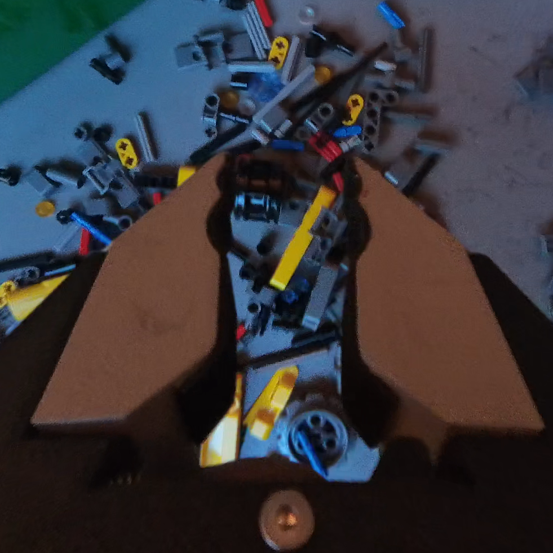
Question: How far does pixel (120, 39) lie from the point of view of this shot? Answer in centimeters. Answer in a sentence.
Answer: From where the picture was taken, pixel (120, 39) is about 21.2 centimeters away.

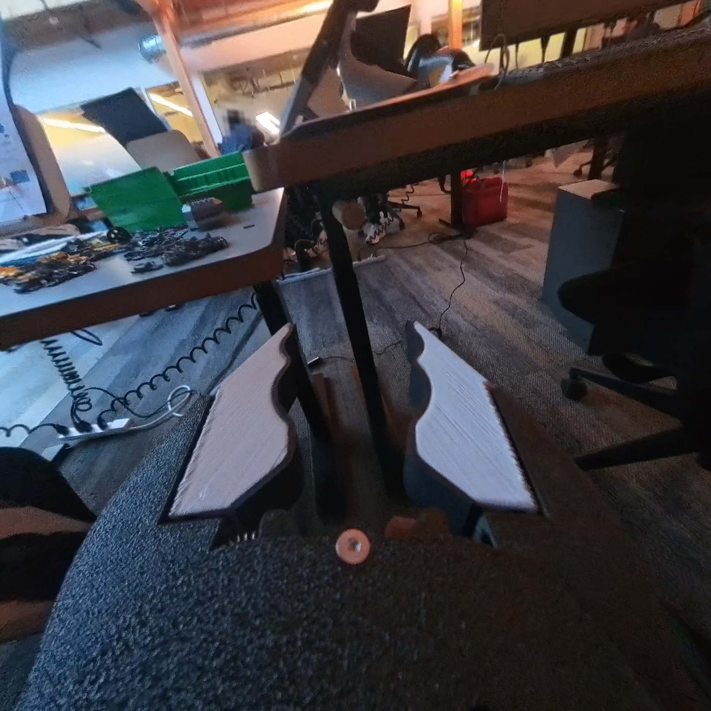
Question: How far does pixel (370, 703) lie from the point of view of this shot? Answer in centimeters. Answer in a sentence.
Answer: From where the picture was taken, pixel (370, 703) is about 3.7 centimeters away.

